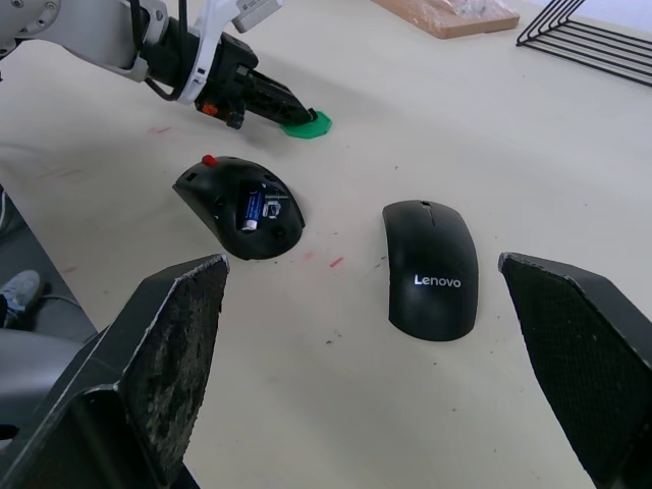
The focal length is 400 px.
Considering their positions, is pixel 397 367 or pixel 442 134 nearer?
pixel 397 367

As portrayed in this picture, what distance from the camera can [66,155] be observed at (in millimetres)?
348

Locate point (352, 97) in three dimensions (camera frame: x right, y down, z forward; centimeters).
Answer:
(2.8, -15.6, 43.1)

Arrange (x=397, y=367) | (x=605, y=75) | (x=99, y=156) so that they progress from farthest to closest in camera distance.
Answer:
(x=605, y=75) → (x=99, y=156) → (x=397, y=367)

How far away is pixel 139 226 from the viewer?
29.0 cm

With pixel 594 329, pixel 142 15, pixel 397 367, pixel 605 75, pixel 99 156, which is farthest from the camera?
pixel 605 75

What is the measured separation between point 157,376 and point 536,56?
614 millimetres

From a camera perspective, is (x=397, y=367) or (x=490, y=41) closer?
(x=397, y=367)

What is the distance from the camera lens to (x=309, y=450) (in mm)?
186

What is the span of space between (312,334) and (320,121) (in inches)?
8.84

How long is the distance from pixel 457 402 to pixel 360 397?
0.050 m

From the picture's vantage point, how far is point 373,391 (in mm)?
207

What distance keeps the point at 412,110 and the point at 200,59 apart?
223 mm

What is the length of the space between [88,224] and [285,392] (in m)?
0.198

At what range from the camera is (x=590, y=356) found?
68 mm

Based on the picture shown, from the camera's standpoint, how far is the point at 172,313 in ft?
0.226

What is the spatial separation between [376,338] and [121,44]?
0.847ft

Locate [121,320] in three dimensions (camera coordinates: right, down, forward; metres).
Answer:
(-0.033, 0.013, 0.064)

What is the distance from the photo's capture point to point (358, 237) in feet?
0.933

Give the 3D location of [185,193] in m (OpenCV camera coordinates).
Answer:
(-0.097, -0.033, 0.274)

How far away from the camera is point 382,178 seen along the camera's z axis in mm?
330

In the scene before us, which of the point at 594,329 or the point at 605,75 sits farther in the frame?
the point at 605,75

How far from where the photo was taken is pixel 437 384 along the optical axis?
8.26 inches
